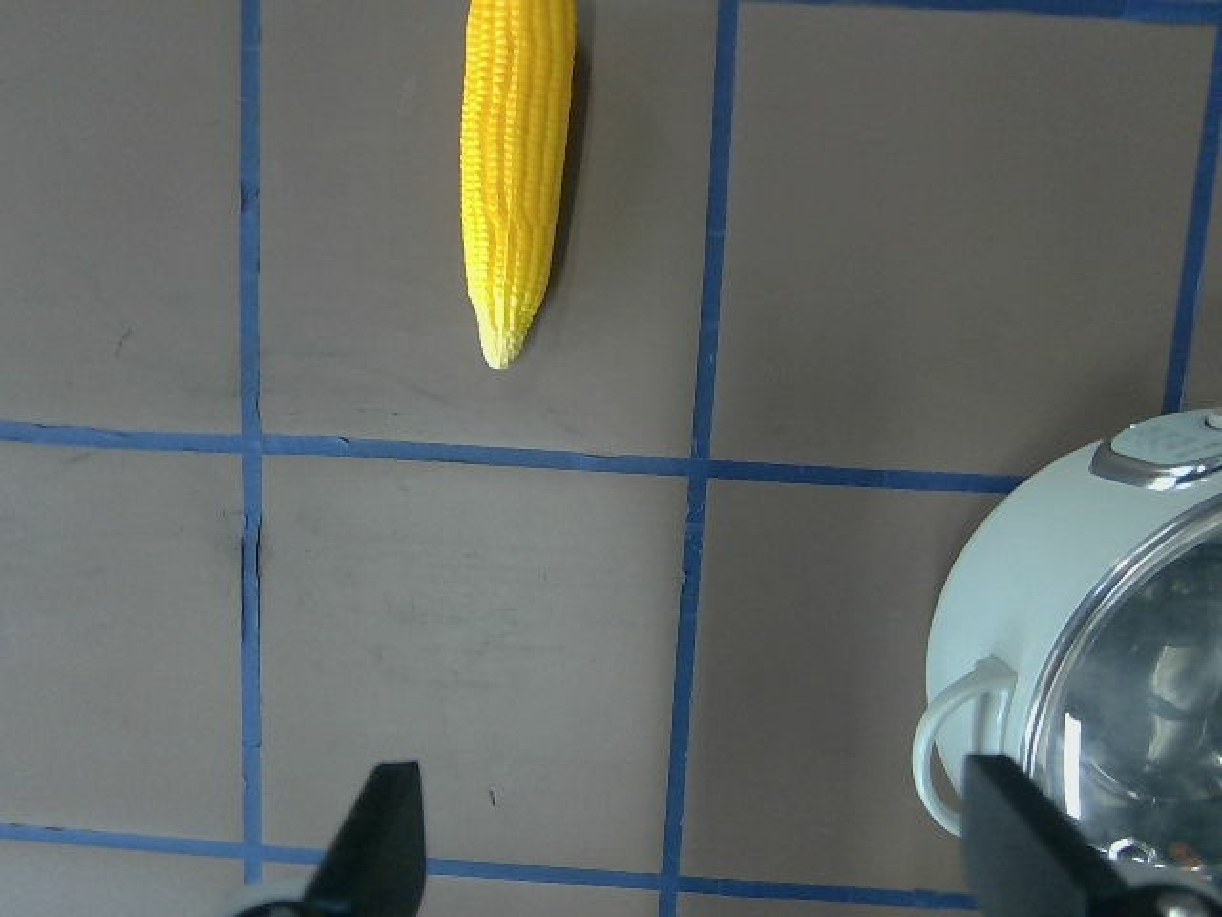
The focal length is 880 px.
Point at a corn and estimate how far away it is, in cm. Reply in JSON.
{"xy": [520, 39], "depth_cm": 40.3}
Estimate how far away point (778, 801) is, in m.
0.491
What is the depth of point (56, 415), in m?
0.478
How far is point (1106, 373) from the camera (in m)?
0.453
